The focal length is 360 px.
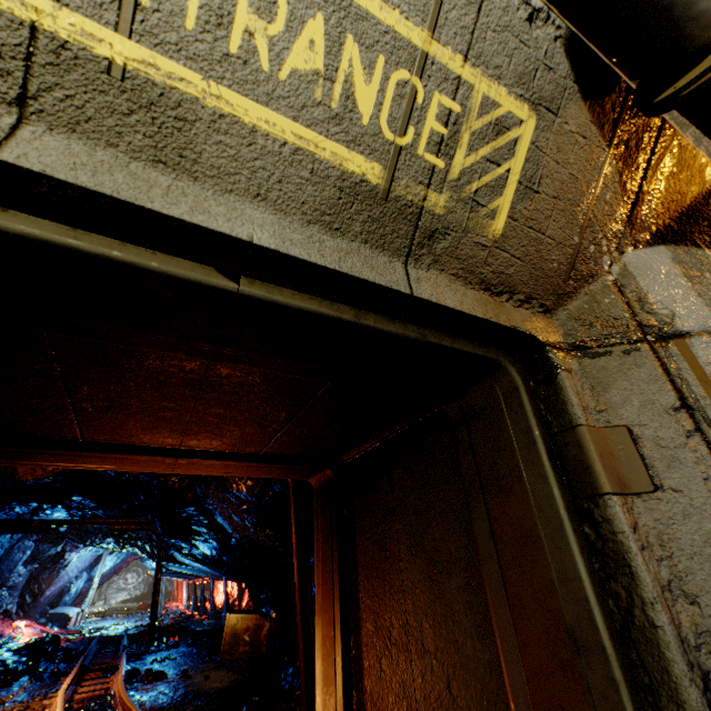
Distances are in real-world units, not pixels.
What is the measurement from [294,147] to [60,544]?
23.5m

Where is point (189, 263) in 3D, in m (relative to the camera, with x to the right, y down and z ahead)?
(-0.37, -0.21, 0.80)

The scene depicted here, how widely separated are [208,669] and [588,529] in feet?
33.3

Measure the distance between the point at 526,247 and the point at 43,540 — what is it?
23.1 m

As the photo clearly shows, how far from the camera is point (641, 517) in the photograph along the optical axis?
94 centimetres

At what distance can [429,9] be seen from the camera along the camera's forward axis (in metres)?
0.88

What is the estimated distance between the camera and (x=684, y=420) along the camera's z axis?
104 cm

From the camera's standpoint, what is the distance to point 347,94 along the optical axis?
851 mm

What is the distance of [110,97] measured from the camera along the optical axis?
2.25ft

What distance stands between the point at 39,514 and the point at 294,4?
53.6 ft

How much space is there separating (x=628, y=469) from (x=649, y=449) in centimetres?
9

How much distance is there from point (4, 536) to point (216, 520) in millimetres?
8380

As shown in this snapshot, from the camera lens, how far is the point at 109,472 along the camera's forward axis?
951 centimetres

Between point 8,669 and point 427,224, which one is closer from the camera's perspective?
point 427,224

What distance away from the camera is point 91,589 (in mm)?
19609

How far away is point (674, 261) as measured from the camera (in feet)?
4.33

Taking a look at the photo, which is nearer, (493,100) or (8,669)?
(493,100)

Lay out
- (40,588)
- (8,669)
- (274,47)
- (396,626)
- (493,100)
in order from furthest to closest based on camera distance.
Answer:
1. (40,588)
2. (8,669)
3. (396,626)
4. (493,100)
5. (274,47)

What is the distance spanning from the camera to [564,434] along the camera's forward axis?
42.4 inches

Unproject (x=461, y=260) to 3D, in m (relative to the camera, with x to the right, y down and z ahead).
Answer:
(0.32, -0.29, 1.08)

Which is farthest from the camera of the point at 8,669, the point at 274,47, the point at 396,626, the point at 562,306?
the point at 8,669

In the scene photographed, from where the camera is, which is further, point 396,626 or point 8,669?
point 8,669

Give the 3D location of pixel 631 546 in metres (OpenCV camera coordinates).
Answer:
(0.68, 0.47, 0.88)
